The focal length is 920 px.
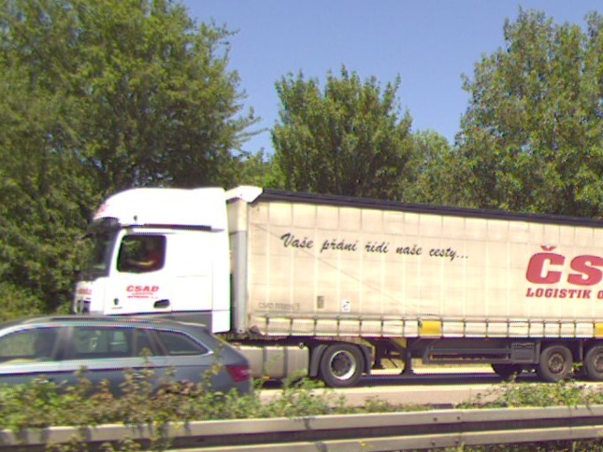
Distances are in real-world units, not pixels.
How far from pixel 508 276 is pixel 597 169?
18.5 metres

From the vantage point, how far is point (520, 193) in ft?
155

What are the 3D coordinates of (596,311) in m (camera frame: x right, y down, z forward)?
(7.39, 2.03, 22.21)

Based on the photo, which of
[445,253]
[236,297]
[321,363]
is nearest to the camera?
[321,363]

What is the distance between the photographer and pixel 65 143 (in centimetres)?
3042

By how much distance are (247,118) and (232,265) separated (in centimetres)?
1650

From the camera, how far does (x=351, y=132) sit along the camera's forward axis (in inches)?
1270

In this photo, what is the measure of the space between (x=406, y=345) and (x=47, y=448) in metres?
6.46

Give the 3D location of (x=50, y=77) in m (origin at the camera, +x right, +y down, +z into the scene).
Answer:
(-7.84, -4.52, 32.25)

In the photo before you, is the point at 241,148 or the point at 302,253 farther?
the point at 241,148

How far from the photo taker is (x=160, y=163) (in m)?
30.8

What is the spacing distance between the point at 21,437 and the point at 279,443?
68.5 inches

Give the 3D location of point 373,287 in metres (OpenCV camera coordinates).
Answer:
(1.60, 1.28, 20.13)

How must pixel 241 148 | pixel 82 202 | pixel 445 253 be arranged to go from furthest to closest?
pixel 241 148
pixel 82 202
pixel 445 253

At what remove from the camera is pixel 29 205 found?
30.3 metres

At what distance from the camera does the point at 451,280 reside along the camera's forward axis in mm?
20851

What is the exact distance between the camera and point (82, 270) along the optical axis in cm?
2922

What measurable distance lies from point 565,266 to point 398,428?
15.7 m

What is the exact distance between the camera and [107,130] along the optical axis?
29743mm

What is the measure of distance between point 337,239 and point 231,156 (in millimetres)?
15209

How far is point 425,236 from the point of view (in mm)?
20776

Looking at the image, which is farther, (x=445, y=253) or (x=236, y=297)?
(x=445, y=253)

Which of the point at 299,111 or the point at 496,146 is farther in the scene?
the point at 496,146
